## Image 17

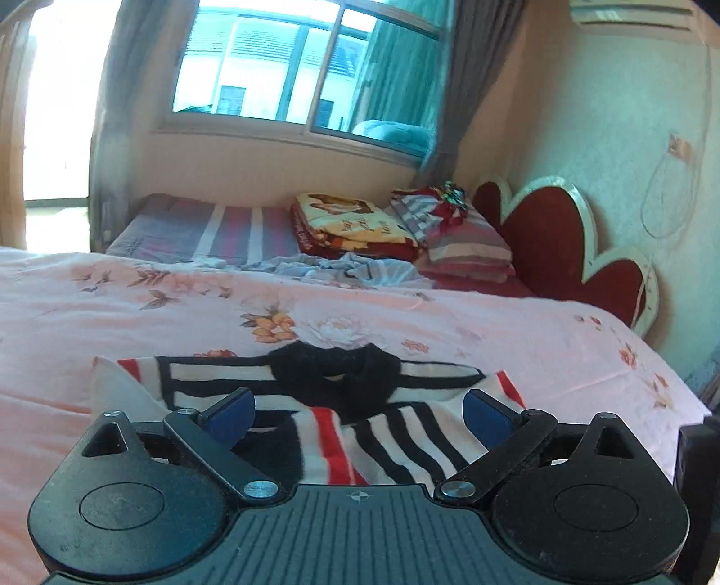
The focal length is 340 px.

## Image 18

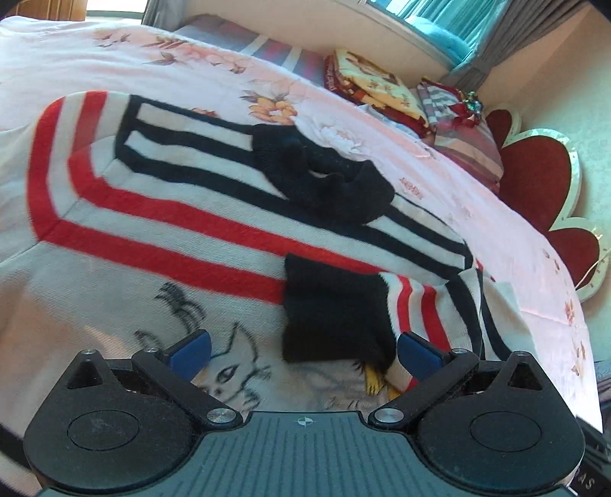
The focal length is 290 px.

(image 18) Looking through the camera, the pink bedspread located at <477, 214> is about 1.4 ft away.
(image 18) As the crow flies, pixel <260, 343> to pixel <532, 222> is 5.1 ft.
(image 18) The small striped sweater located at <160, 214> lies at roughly 0.5 ft from the camera.
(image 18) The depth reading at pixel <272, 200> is 0.7 ft.
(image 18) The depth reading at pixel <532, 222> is 3.7 ft.
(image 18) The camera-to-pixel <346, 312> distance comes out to 0.6 ft.
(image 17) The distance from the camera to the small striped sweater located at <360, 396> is 1.2 ft.
